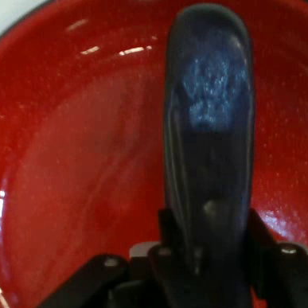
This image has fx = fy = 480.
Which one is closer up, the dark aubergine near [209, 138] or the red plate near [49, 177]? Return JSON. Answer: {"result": "dark aubergine"}
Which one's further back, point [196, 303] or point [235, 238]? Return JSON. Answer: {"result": "point [235, 238]"}
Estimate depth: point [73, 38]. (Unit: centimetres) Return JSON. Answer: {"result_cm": 24.7}
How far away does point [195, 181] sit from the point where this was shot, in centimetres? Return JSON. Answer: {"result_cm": 16.6}
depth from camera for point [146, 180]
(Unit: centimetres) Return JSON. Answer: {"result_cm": 25.5}
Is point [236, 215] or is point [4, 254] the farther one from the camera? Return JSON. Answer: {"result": "point [4, 254]"}
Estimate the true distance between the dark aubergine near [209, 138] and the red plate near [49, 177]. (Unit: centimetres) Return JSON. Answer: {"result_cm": 12.3}
